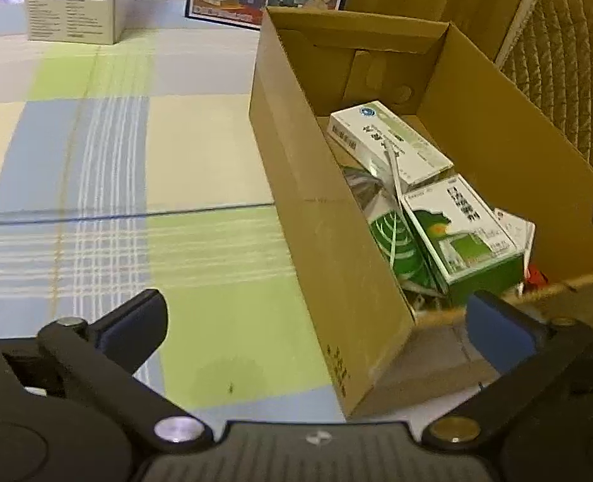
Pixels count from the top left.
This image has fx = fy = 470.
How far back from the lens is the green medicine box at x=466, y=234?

31.2 cm

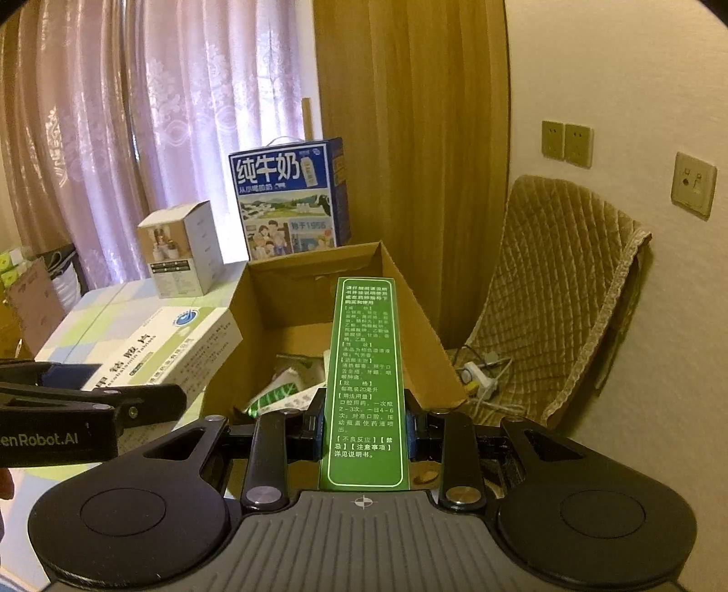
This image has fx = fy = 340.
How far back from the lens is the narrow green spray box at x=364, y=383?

12.1 cm

